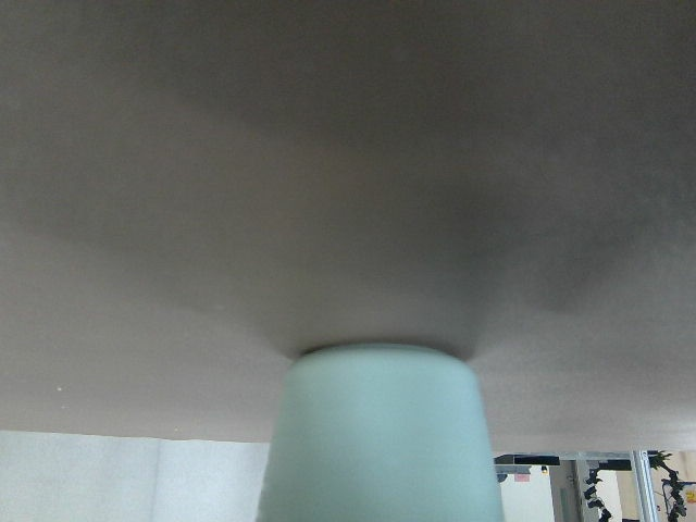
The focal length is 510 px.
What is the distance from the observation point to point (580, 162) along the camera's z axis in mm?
55

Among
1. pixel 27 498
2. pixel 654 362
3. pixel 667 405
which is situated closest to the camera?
pixel 654 362

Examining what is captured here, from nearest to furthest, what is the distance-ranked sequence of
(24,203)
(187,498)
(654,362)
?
(24,203), (654,362), (187,498)

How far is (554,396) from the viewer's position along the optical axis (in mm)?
225

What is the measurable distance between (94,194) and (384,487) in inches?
3.30

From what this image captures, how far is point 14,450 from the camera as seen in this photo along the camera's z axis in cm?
109.0

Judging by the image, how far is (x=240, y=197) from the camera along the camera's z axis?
0.065 meters

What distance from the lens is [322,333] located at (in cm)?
12.9

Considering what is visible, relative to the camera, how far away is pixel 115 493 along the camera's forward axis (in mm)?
1162

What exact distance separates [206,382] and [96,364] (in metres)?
0.045

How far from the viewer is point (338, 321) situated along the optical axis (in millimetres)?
119

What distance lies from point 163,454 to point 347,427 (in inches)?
50.41

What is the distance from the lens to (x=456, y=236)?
0.074 metres

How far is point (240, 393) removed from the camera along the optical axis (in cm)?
24.0

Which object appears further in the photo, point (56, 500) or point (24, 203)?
point (56, 500)

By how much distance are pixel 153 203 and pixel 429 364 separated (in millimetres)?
86

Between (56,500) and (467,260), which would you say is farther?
(56,500)

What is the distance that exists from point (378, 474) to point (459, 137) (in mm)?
85

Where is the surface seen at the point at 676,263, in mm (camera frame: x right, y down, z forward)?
(53, 0, 81)

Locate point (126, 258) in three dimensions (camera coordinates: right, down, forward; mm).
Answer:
(-37, -1, 85)

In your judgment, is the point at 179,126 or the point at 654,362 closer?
the point at 179,126

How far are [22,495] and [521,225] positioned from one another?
1.337m

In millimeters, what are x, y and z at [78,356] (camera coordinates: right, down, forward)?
(-88, 30, 166)
